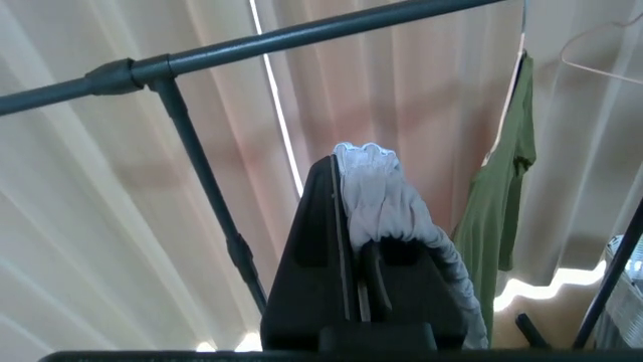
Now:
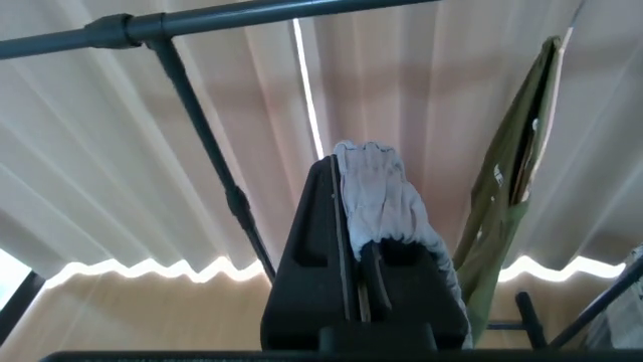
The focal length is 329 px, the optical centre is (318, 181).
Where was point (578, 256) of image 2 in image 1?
[559, 269]
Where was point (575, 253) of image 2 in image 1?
[556, 266]
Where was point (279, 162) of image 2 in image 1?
[262, 218]
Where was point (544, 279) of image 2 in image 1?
[536, 298]
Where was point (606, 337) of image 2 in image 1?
[614, 335]
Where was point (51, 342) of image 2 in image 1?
out of view
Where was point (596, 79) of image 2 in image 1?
[534, 98]
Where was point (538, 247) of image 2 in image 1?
[522, 267]
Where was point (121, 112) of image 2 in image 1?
[88, 187]
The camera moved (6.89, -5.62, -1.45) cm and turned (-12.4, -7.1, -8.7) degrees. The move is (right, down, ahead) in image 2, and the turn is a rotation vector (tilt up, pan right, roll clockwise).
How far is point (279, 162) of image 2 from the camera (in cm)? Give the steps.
In image 1: (262, 218)
Lens distortion: small
Without the rotation = (262, 218) rotated by (12.4, 7.1, 8.7) degrees = (304, 141)
Disparity in x = 304 - 279 = 25 px
Pixels from centre = 304 - 318 = -14 px
Depth = (focal length × move right - pixels from centre × move ahead) / disparity = (329 × 6.89 - (-14) × (-1.45)) / 25 = (2266.81 - 20.3) / 25 = 2246.51 / 25 = 89.9 cm
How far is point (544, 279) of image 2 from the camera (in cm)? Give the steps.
In image 1: (536, 298)
Lens distortion: small
Without the rotation = (536, 298) rotated by (12.4, 7.1, 8.7) degrees = (567, 264)
Disparity in x = 567 - 544 = 23 px
Pixels from centre = 567 - 318 = 249 px
Depth = (focal length × move right - pixels from centre × move ahead) / disparity = (329 × 6.89 - 249 × (-1.45)) / 23 = (2266.81 - (-361.05)) / 23 = 2627.86 / 23 = 114.3 cm
